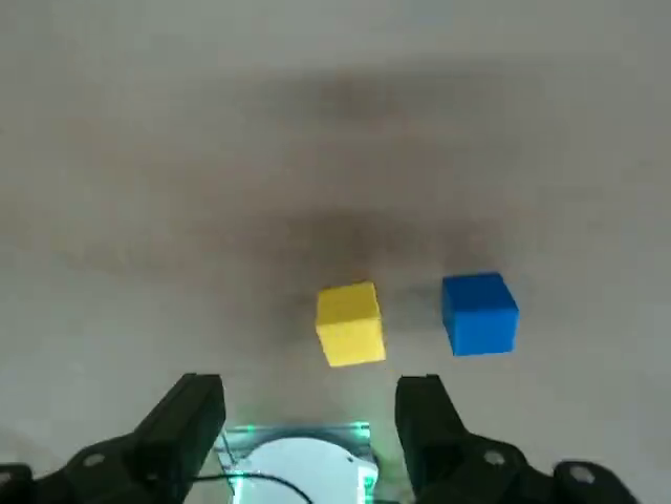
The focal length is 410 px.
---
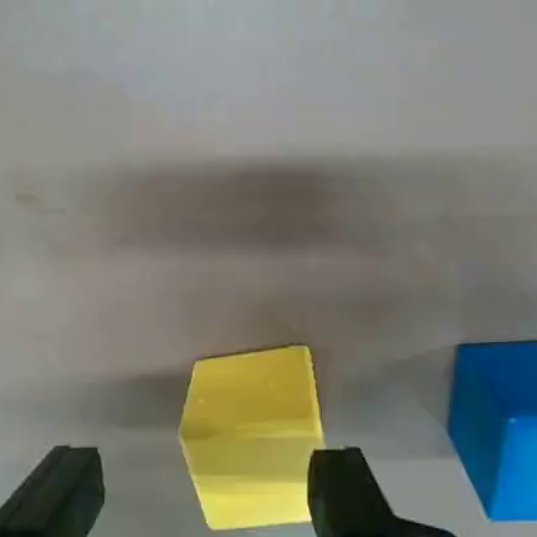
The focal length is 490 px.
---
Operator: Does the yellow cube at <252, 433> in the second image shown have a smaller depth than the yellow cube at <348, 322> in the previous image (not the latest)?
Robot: Yes
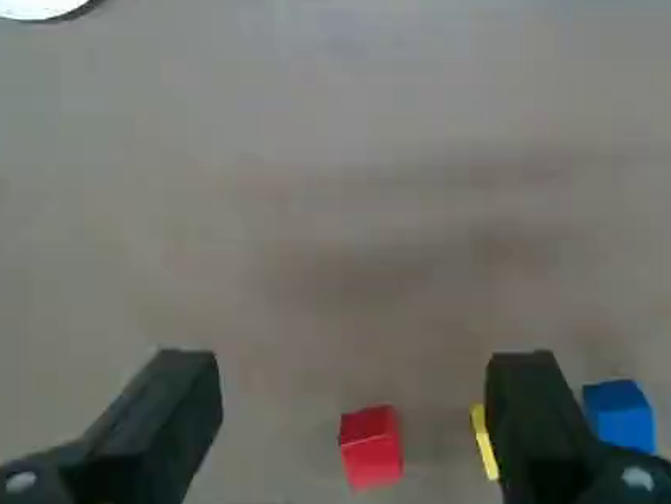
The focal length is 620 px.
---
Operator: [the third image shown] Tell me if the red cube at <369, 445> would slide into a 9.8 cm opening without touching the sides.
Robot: Yes
